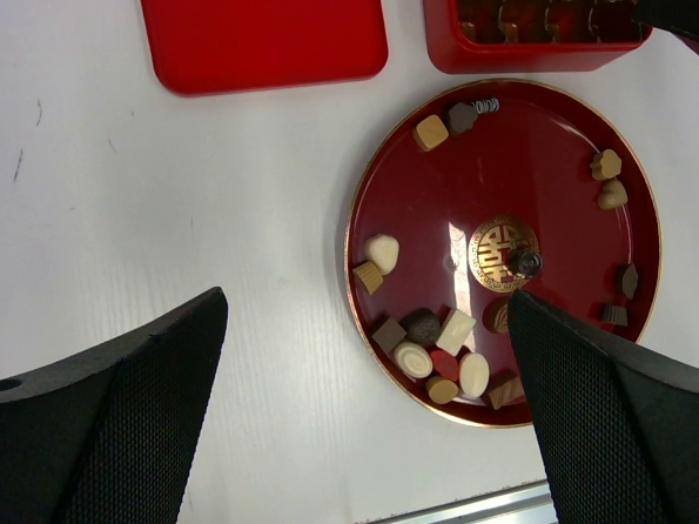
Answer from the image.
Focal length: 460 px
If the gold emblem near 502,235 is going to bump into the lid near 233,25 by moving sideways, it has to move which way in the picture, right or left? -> left
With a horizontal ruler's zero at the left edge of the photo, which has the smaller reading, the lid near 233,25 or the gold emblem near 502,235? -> the lid
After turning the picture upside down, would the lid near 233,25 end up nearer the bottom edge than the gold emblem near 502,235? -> yes
